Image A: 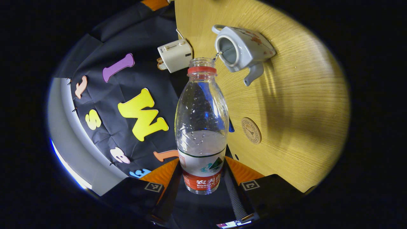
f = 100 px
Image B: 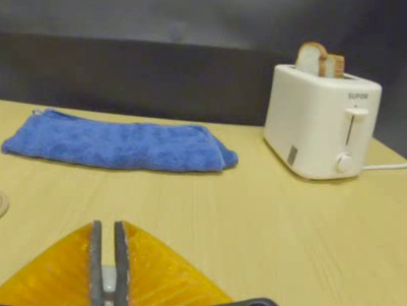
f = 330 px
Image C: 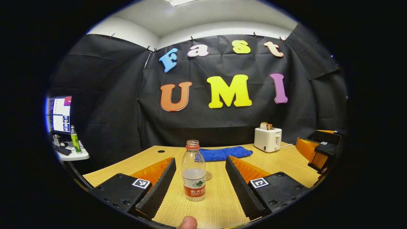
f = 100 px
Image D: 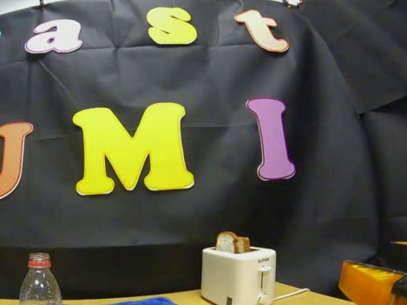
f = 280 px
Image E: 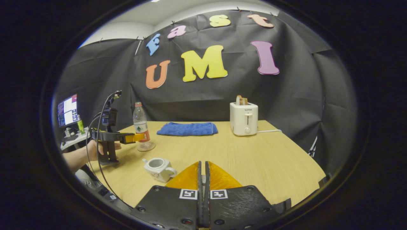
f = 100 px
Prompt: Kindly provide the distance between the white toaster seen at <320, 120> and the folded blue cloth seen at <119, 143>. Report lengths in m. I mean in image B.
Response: about 0.299 m

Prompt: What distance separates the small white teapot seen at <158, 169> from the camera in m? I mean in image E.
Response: about 0.189 m

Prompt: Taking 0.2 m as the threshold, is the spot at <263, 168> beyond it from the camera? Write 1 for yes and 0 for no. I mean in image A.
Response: 1

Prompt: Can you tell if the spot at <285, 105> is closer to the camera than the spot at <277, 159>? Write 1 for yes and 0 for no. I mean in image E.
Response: 0

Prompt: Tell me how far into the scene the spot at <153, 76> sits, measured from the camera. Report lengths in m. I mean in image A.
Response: about 0.608 m

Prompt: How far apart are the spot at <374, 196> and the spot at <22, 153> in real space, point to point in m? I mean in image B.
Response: about 0.522 m

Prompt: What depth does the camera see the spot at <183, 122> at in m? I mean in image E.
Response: about 0.793 m

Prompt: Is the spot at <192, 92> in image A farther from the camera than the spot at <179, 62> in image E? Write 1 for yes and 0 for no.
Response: 0

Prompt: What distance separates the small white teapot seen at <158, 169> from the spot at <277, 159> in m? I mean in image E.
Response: about 0.356 m

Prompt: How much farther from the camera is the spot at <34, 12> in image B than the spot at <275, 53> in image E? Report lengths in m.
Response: 0.202 m

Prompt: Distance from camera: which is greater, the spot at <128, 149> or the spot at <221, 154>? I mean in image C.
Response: the spot at <128, 149>

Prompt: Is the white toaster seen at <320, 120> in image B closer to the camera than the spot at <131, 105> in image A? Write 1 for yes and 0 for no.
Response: 1

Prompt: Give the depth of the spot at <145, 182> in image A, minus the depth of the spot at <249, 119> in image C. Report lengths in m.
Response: -0.648 m

